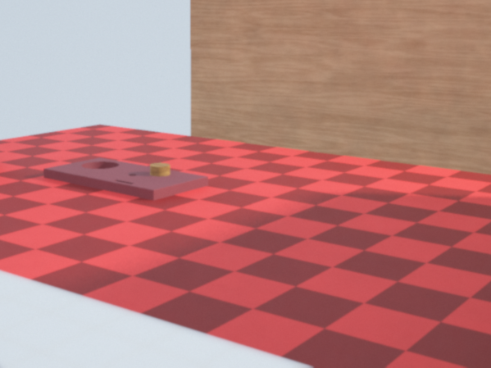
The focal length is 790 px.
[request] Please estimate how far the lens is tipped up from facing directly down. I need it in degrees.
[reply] 77 degrees.
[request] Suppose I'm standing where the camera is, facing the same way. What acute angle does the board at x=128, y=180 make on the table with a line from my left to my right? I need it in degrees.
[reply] 37 degrees.
